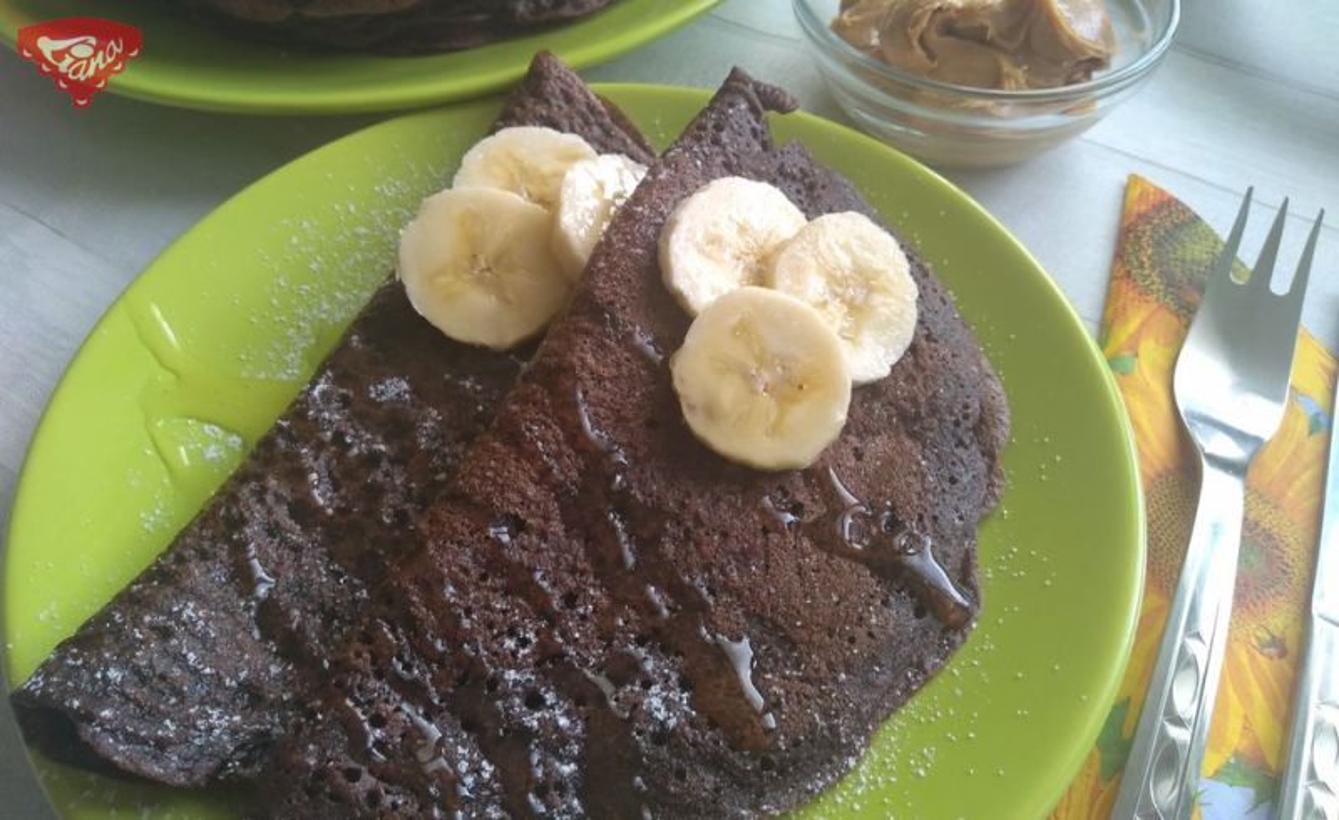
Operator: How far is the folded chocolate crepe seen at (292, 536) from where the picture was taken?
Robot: About 28.8 centimetres
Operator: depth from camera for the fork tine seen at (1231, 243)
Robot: About 36.0 centimetres
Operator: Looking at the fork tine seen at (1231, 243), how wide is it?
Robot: About 0.4 centimetres
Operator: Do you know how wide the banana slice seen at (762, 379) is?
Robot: About 3.1 centimetres
